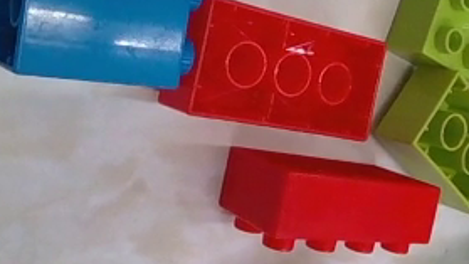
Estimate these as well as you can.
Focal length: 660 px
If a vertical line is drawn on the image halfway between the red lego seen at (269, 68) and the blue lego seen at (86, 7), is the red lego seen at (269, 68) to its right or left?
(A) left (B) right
B
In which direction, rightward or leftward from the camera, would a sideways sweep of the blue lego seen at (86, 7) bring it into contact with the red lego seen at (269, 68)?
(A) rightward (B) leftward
A
